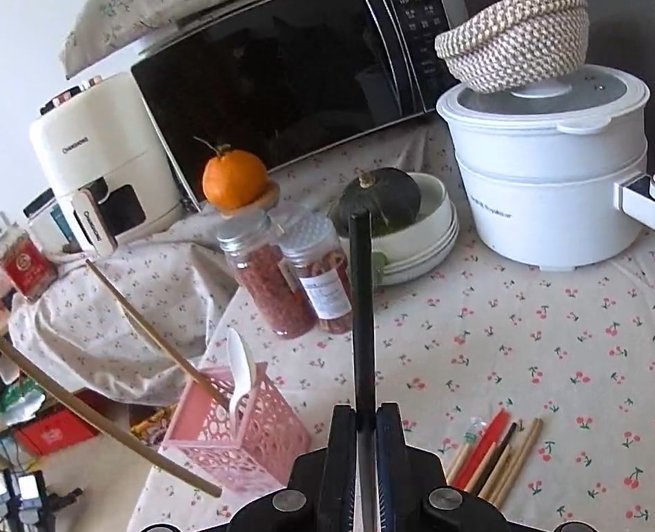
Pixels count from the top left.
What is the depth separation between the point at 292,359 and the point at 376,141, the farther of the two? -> Approximately 20.0 centimetres
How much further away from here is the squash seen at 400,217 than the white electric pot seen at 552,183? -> Approximately 12.8 centimetres
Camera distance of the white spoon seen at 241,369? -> Approximately 31.1 centimetres
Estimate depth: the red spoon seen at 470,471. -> Approximately 28.0 centimetres
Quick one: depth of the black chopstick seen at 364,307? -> Approximately 13.3 centimetres
